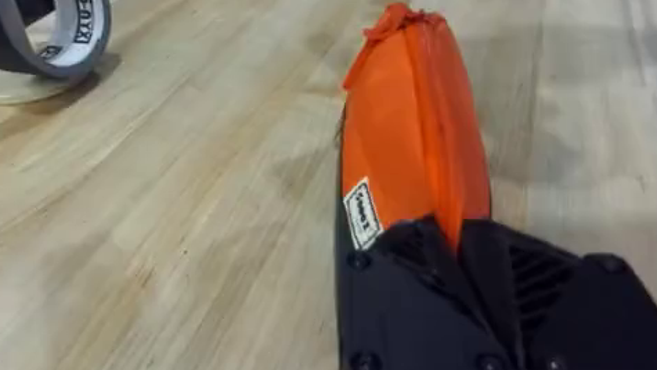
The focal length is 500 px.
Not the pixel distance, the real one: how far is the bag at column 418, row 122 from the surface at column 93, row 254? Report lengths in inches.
Estimated: 7.5 inches.
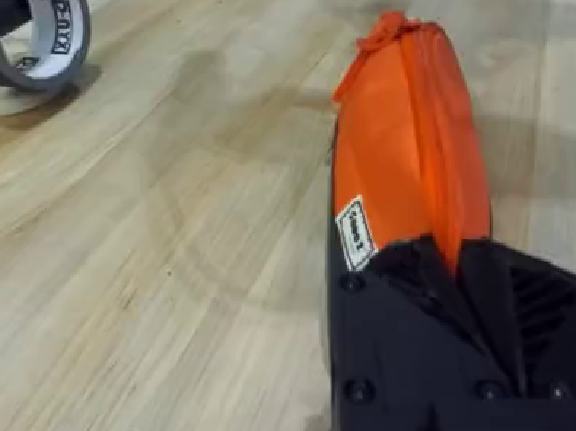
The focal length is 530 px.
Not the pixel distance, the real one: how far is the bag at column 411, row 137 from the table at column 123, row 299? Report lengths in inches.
Estimated: 6.5 inches.
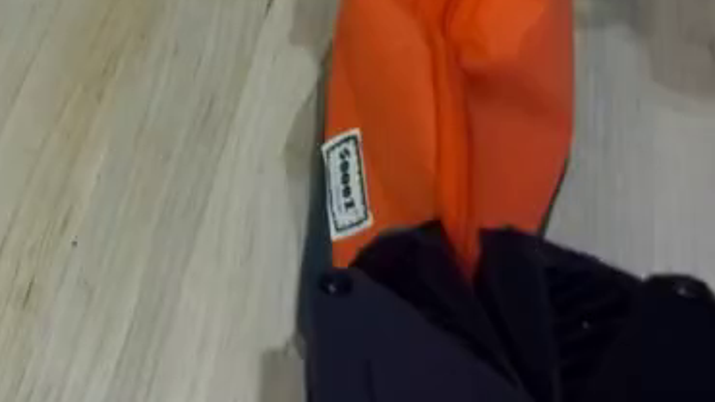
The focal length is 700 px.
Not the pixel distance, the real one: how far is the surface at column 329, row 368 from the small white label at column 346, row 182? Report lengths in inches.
Estimated: 4.9 inches.
